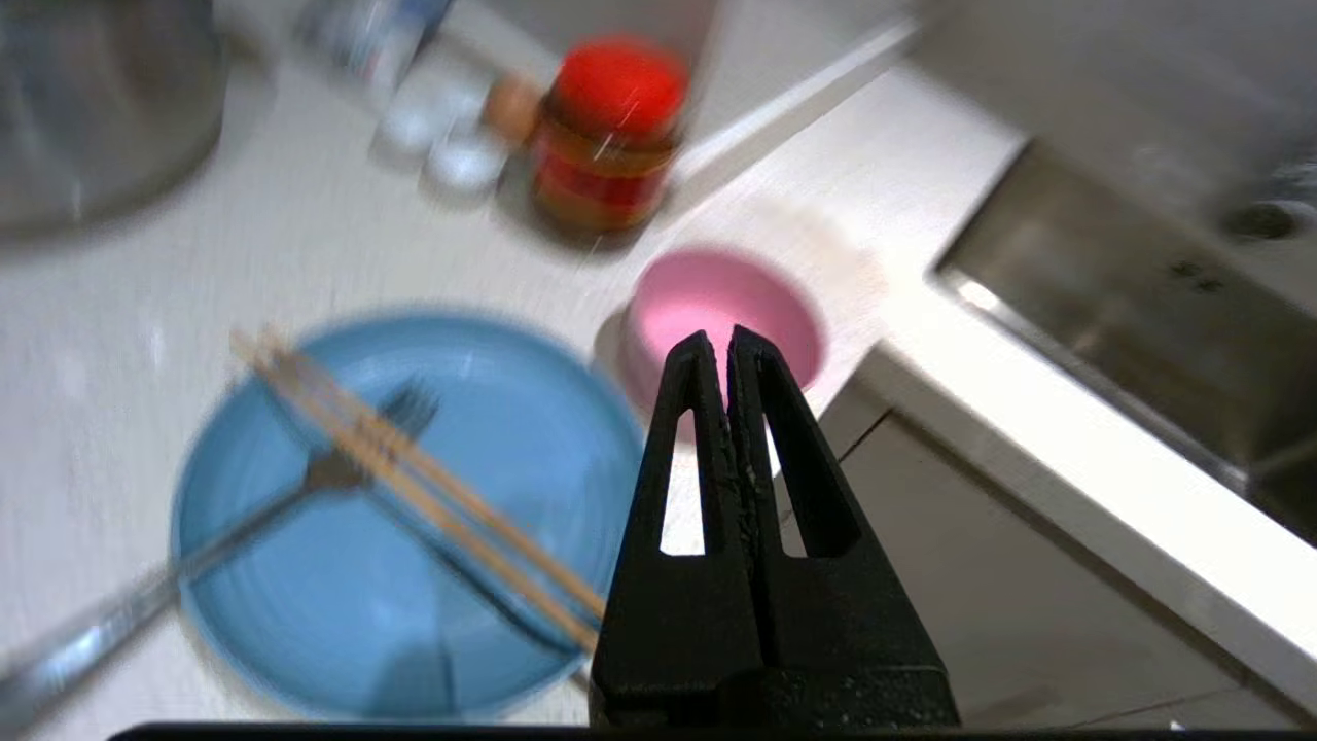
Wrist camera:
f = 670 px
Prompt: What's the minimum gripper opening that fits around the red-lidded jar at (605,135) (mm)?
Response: 83 mm

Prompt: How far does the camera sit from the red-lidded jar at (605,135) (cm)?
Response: 38.9 cm

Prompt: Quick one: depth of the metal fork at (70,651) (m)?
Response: 0.248 m

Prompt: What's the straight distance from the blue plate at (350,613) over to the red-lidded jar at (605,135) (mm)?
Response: 281 mm

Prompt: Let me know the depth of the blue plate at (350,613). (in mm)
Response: 278 mm

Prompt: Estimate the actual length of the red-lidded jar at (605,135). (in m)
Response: 0.123 m

